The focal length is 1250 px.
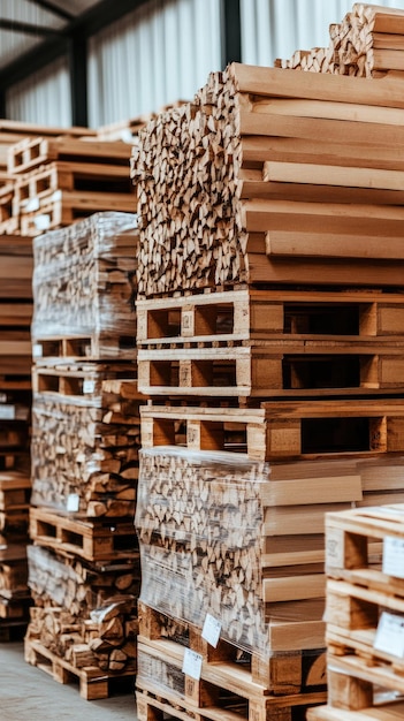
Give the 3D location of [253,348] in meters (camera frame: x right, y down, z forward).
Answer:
(0.22, -0.05, 5.39)

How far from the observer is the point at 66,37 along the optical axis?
1820cm

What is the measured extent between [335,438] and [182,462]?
2.67 feet

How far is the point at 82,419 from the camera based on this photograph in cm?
752

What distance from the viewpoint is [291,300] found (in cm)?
548

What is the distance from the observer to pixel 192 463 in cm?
596

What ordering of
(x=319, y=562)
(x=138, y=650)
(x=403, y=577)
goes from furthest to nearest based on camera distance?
(x=138, y=650) > (x=319, y=562) > (x=403, y=577)

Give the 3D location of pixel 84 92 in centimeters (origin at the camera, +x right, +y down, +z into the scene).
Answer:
(-168, -383, 1783)

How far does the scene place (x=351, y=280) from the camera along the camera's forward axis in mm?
5582

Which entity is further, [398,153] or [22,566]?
[22,566]

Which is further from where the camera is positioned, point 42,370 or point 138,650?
point 42,370

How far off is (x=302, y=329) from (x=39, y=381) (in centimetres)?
268

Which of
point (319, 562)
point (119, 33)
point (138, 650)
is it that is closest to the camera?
point (319, 562)

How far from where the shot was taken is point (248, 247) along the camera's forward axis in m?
5.40

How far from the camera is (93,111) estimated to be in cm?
1755

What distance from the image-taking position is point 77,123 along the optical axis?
17.7m

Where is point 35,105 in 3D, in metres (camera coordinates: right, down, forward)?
(-2.66, -4.06, 19.83)

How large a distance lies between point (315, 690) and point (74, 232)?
3.45 metres

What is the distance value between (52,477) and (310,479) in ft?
9.83

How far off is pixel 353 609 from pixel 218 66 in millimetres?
9903

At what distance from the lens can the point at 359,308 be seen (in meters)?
5.70

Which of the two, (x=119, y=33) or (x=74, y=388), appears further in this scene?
(x=119, y=33)

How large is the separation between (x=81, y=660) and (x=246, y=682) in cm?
204
